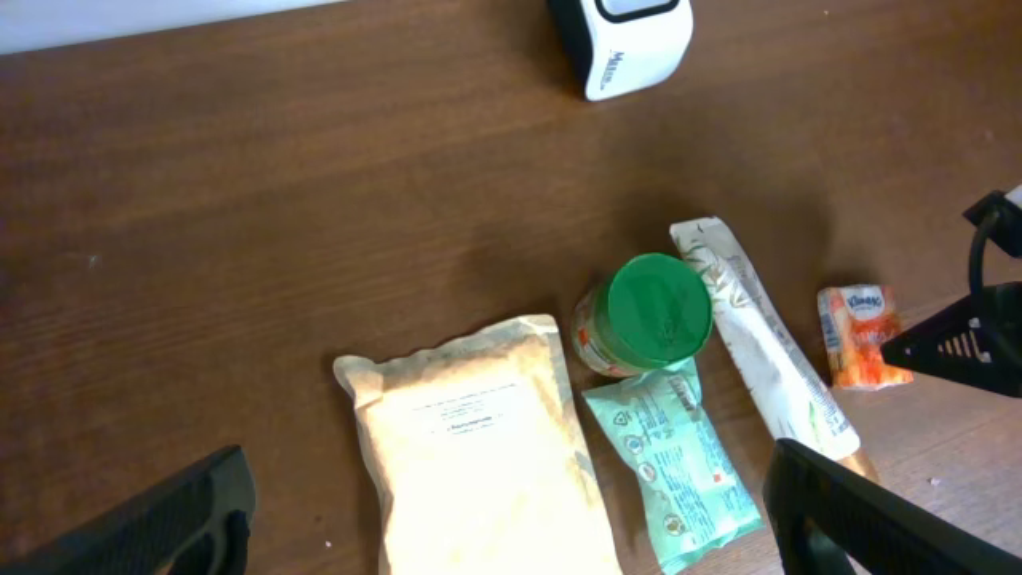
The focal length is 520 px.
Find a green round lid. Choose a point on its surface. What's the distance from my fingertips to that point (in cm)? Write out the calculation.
Where the fingertips would meet: at (506, 472), depth ≈ 9.5 cm
Green round lid: at (658, 296), depth ≈ 30.3 cm
Ahead = object depth - fingertip depth = 30.3 - 9.5 = 20.8 cm
Right of the fingertips ≈ 8.7 cm
Down from the fingertips ≈ -2.9 cm
Total distance = sqrt(ahead^2 + right^2 + down^2) = sqrt(20.8^2 + 8.7^2 + (-2.9)^2) = 22.7 cm
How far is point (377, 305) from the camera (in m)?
0.361
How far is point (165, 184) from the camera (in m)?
0.359
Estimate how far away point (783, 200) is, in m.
0.438
